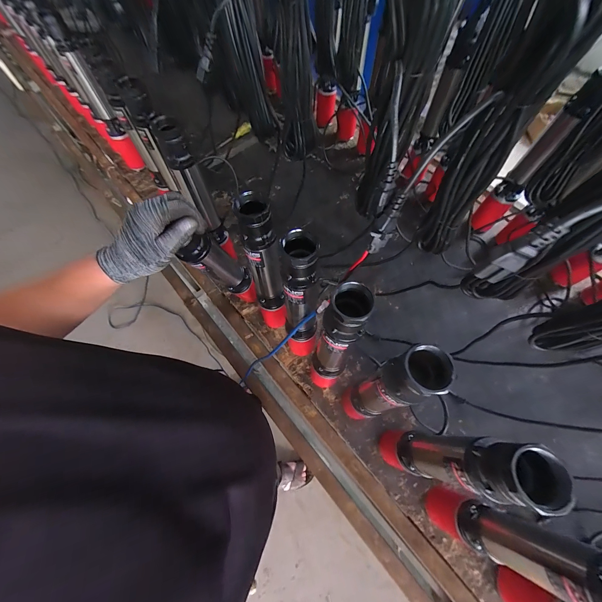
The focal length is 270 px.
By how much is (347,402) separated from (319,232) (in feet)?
1.92

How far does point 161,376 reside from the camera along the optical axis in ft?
1.09

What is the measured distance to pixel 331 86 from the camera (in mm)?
1002

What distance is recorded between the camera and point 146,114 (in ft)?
1.89

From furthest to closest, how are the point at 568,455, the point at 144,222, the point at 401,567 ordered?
1. the point at 568,455
2. the point at 401,567
3. the point at 144,222

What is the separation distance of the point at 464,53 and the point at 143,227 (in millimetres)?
807

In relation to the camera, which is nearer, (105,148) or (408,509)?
(408,509)

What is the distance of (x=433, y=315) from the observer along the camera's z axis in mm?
789

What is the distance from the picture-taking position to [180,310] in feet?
5.35

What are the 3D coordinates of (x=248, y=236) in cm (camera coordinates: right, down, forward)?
(-8.6, -10.6, 43.8)

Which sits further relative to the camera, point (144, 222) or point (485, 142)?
point (144, 222)

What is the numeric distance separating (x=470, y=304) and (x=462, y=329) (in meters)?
0.09

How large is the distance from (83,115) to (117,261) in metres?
1.27

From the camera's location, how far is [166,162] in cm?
54.1

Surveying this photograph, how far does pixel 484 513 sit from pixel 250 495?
402 mm

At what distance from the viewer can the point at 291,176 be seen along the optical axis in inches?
40.40

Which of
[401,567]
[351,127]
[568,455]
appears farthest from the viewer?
[351,127]

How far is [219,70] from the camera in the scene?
0.67m

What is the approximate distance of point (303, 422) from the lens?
2.214 feet

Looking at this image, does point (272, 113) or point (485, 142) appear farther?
point (272, 113)

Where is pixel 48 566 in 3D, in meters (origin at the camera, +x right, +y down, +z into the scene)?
(-0.142, 0.150, 0.150)

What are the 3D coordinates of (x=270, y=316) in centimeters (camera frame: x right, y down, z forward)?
(-8.6, 4.6, 76.4)

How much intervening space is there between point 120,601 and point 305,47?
0.67m
